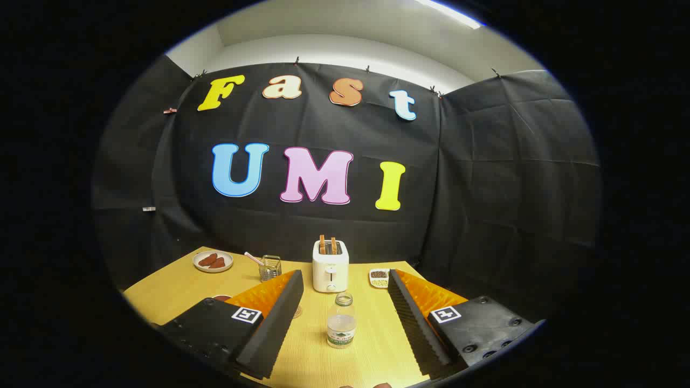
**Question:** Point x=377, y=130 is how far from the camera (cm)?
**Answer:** 91.6cm

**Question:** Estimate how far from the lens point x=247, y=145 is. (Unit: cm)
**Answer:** 73.1cm

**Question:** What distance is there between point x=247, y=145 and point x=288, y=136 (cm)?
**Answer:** 22.0cm

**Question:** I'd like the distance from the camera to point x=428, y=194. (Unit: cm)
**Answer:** 101.2cm

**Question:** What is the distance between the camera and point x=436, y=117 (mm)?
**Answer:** 1047mm

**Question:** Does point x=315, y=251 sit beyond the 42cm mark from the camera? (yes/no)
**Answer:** yes

